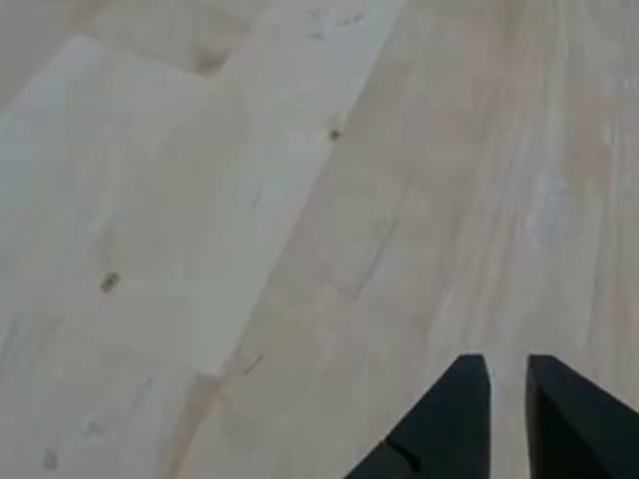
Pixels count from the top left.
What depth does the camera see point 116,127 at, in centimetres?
22.1cm
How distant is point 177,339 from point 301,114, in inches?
3.5in
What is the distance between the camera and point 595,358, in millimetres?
188mm
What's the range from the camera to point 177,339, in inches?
7.2in
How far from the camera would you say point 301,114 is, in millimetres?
233mm
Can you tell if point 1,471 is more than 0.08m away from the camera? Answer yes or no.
Yes
